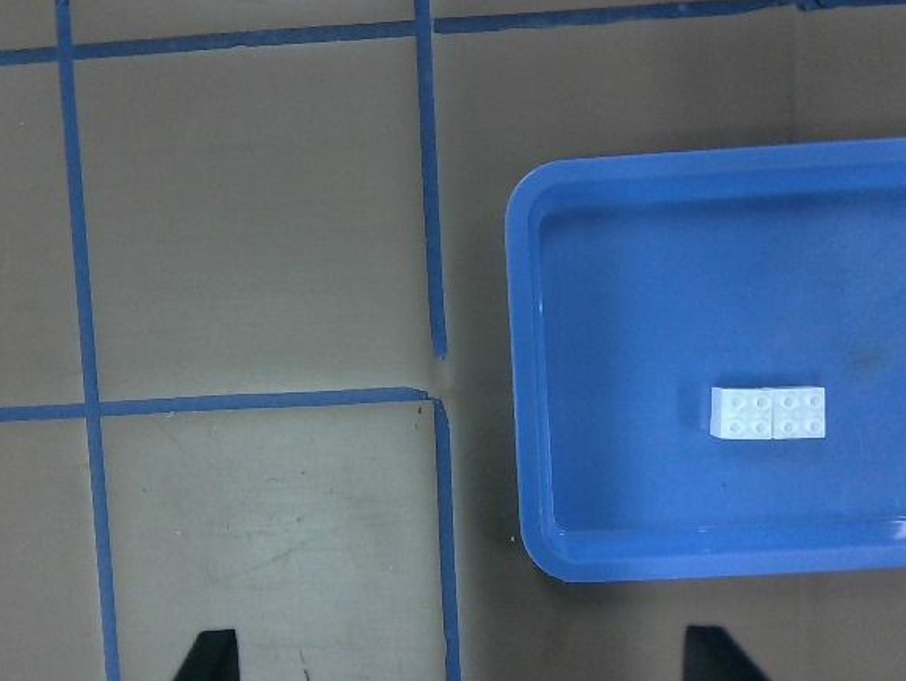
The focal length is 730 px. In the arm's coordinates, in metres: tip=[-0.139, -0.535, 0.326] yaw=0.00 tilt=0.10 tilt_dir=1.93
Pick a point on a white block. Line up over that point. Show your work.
White block: pixel (740, 410)
Spot straight below the gripper: (447, 446)
Error right in the image ≈ 0.187 m
Error up in the image ≈ 0.024 m
Image right, in the arm's axes = (cos(yaw), sin(yaw)) = (cos(0.00), sin(0.00)) = (1.000, 0.000)
Image up, in the arm's axes = (-sin(yaw), cos(yaw)) = (0.000, 1.000)
Move = error right × image right + error up × image up = 0.187 × (1.000, 0.000) + 0.024 × (0.000, 1.000) = (0.187, 0.024) m
Target = tip + move = (-0.139, -0.535) + (0.187, 0.024) = (0.048, -0.511) m
Distance to move = √(0.187² + 0.024²) = 0.189 m
Lined up before the move (within 0.02 m)? 0.189 ≥ 0.02, so no
